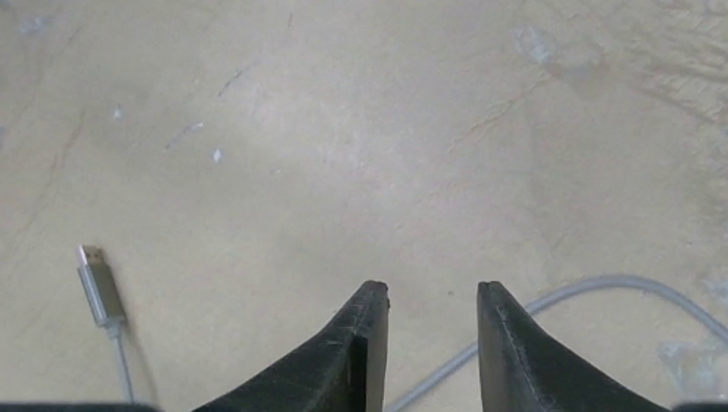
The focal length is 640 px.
* **3D distance between the spot at pixel (56, 19) and the spot at pixel (490, 64):** 26.9 cm
* **measured distance the spot at pixel (256, 94) to the spot at pixel (38, 290):** 17.7 cm
* **the spot at pixel (490, 64) or the spot at pixel (38, 290) in front:** the spot at pixel (490, 64)
* **range to the spot at pixel (256, 94):** 36.6 cm
* **the spot at pixel (56, 19) z-depth:** 41.5 cm
* **farthest of the spot at pixel (168, 395) and the spot at pixel (716, 230):** the spot at pixel (168, 395)
* **depth to the spot at pixel (391, 296):** 33.0 cm
